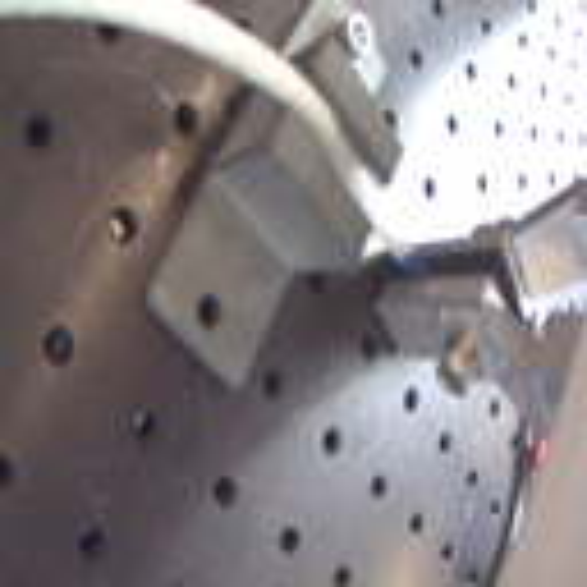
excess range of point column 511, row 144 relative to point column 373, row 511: 0.05 meters.
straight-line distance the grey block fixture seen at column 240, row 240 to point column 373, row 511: 0.08 meters.
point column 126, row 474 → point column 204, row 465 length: 0.02 meters.
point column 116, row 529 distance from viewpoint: 0.10 meters.
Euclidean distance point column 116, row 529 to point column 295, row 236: 0.07 meters.
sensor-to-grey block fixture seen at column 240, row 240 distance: 0.11 meters.
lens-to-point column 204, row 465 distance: 0.11 meters.
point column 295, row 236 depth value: 0.11 meters.
